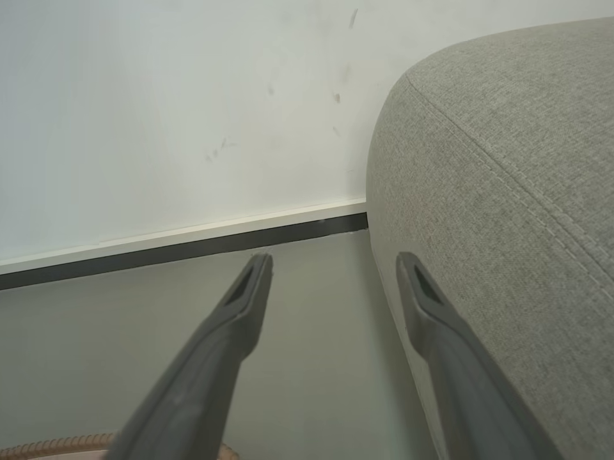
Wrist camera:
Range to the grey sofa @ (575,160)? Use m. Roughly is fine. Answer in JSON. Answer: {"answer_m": 0.12}
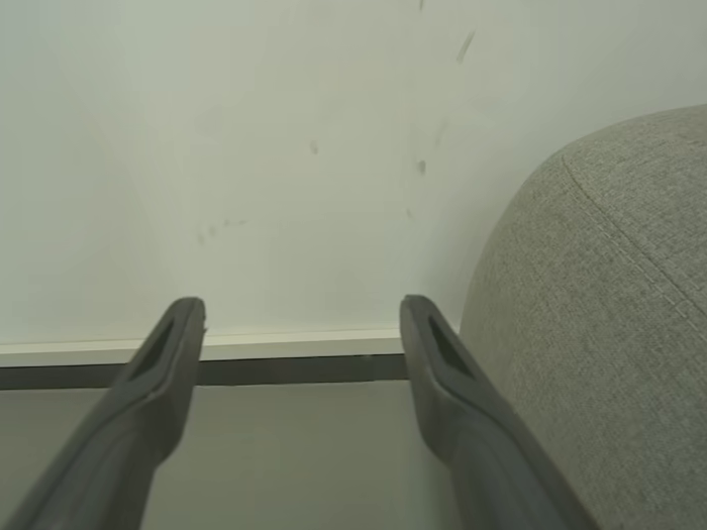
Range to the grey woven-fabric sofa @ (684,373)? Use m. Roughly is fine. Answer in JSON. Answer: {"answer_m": 0.15}
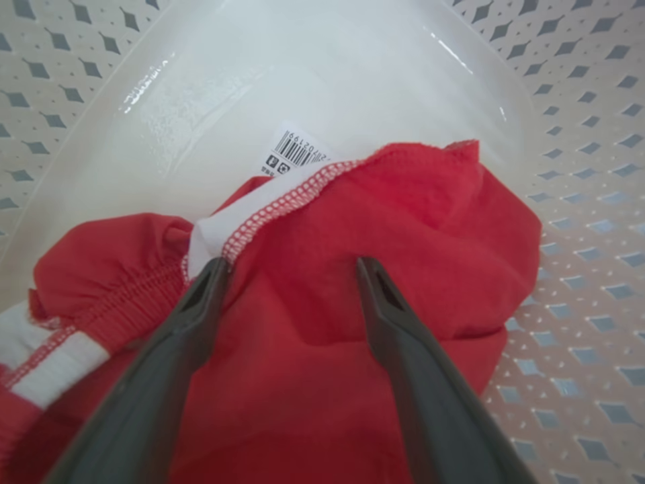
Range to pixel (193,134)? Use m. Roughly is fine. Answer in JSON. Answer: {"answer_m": 0.15}
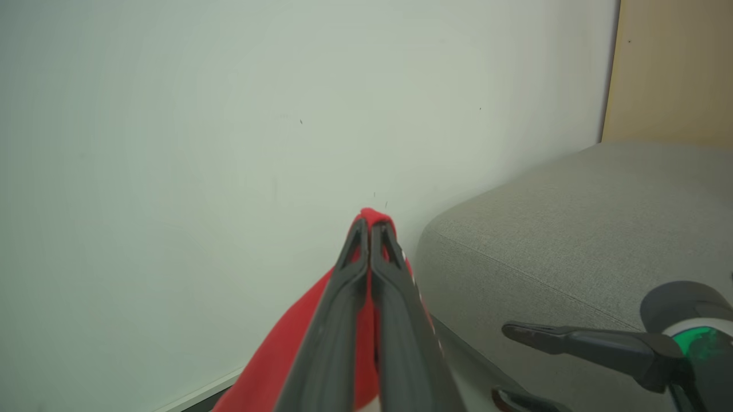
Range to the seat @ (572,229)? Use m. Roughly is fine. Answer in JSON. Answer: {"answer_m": 0.51}
